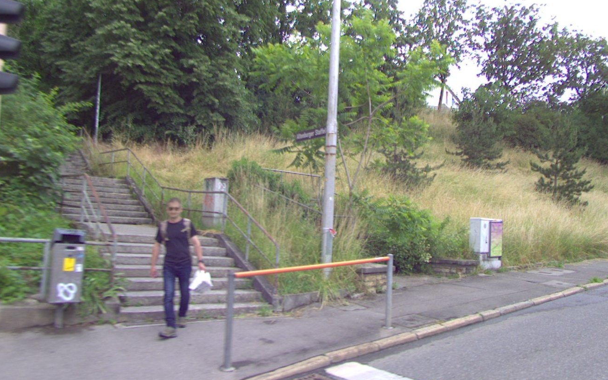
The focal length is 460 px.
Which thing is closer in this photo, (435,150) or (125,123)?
(125,123)

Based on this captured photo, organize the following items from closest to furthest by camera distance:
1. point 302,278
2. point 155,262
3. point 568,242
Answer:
point 155,262
point 302,278
point 568,242

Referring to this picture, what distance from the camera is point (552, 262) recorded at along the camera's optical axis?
44.7 ft

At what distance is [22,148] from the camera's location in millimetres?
8605

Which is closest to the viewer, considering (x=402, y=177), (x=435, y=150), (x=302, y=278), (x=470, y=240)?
(x=302, y=278)

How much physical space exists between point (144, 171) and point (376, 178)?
8.45 metres

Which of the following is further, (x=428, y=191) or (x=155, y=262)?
(x=428, y=191)

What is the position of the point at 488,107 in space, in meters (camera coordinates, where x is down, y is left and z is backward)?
(-6.33, -14.73, -37.12)

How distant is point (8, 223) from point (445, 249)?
9131mm

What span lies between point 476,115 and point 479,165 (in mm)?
3964

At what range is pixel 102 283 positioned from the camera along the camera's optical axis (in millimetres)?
6174

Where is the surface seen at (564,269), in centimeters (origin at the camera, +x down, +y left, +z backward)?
(201, -681, -1199)

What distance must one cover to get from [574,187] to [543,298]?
17941 mm

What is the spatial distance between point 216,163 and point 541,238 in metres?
11.5

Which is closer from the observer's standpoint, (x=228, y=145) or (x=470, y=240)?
(x=470, y=240)

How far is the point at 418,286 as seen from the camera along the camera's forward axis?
9003 millimetres

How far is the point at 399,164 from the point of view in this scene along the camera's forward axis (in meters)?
19.3

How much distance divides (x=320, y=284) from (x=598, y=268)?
8.90m

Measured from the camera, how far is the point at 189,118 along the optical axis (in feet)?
66.3

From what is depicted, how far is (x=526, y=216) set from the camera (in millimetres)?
15285

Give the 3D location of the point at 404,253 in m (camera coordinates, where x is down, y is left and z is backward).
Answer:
(1.45, -2.40, -10.94)

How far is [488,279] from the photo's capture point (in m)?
10.2

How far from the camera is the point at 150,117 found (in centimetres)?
2011
